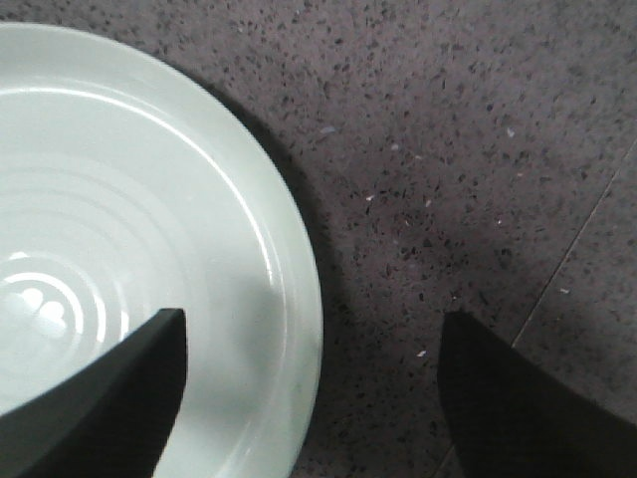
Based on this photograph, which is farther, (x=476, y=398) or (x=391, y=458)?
(x=391, y=458)

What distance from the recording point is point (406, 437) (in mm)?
168

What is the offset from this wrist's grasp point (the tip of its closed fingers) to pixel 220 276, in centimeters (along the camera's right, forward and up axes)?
(-3.1, 3.7, 1.2)

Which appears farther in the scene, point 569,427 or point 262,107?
point 262,107

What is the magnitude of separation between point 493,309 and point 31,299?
15.4 cm

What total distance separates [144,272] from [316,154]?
0.069m

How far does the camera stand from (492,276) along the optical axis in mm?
176

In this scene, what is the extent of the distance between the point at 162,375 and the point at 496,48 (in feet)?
0.527

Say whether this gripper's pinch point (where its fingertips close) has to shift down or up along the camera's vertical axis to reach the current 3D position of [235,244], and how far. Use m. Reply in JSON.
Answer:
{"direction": "up", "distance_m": 0.023}

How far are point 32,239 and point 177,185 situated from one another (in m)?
0.047

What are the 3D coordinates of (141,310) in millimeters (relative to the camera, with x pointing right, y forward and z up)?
(-57, 159, -29)

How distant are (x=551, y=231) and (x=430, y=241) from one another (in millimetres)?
44

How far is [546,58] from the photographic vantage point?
18.5 centimetres

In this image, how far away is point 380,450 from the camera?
0.167 meters

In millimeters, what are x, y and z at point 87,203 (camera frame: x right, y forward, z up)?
(-74, 158, 6)

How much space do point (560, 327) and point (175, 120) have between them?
0.499 feet

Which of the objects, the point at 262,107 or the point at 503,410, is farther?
the point at 262,107

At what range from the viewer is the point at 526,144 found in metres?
0.181

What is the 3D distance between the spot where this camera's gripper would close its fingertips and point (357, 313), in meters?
0.052

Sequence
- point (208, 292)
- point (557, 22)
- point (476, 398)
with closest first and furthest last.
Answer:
1. point (476, 398)
2. point (208, 292)
3. point (557, 22)

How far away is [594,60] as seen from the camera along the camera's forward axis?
187 mm

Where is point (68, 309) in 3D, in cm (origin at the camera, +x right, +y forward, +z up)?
(-7.9, 15.7, -2.8)

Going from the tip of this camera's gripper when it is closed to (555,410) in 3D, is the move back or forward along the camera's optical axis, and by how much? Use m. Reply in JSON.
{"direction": "back", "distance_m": 0.044}

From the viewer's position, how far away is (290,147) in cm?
17.1

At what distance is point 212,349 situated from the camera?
15.9 cm

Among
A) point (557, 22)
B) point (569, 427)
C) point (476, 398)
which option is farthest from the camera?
point (557, 22)

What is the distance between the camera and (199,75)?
0.170m
